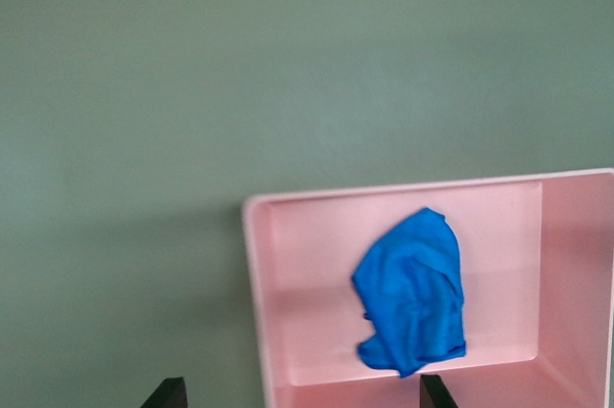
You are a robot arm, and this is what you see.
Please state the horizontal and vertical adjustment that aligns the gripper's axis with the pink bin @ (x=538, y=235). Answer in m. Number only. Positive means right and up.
[+0.247, +0.032]
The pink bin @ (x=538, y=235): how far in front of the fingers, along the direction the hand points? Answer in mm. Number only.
277
